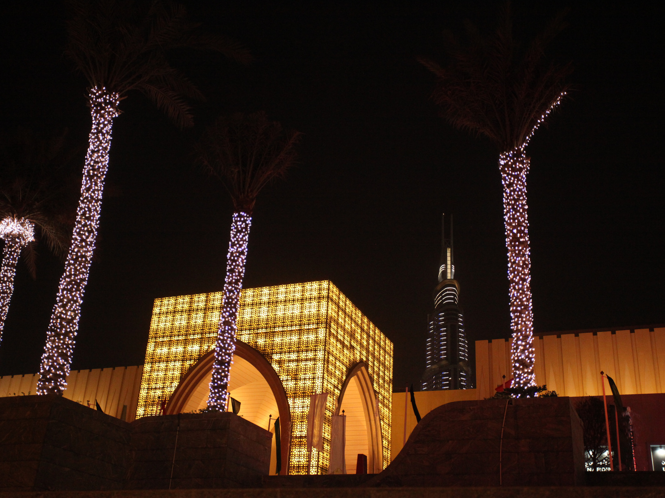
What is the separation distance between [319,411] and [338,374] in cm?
1299

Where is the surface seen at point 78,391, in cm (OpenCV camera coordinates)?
(-1551, 871, 4018)

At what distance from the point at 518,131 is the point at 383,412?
851 inches

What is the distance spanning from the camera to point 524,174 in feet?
54.7

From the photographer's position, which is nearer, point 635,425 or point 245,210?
point 245,210

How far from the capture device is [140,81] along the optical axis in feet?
58.3

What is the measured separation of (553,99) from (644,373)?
18.8 meters

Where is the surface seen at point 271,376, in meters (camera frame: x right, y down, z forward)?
(-2.68, 5.63, 28.67)

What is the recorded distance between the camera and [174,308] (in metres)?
32.4

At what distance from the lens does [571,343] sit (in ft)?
104

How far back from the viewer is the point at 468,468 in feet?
34.3

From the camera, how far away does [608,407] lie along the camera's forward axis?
2766 cm

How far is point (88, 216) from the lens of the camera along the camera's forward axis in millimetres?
17030

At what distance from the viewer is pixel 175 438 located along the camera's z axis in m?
11.4

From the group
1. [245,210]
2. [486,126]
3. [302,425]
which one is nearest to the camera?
[486,126]

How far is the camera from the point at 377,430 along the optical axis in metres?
32.6

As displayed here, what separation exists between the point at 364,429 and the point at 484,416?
897 inches

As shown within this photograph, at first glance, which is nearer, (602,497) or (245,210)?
(602,497)

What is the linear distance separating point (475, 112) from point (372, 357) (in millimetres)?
19830

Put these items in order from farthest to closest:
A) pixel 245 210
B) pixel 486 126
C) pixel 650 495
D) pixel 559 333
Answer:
pixel 559 333 > pixel 245 210 > pixel 486 126 > pixel 650 495

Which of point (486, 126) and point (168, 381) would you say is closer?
point (486, 126)

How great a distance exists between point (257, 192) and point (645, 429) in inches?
793

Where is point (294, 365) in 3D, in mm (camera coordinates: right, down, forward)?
(-1668, 5119, 28636)
